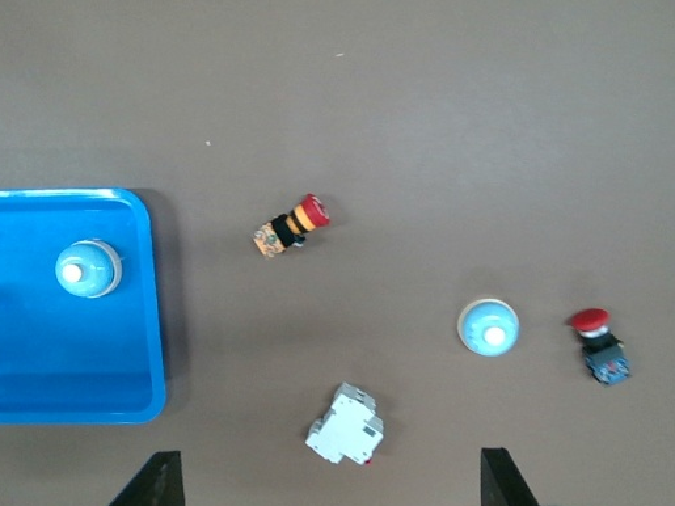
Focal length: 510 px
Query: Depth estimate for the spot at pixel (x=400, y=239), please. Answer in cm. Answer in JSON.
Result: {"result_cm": 55.2}
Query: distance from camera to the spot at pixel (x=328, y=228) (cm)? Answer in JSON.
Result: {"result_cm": 55.7}
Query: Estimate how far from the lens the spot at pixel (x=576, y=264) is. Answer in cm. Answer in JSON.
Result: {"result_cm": 53.7}
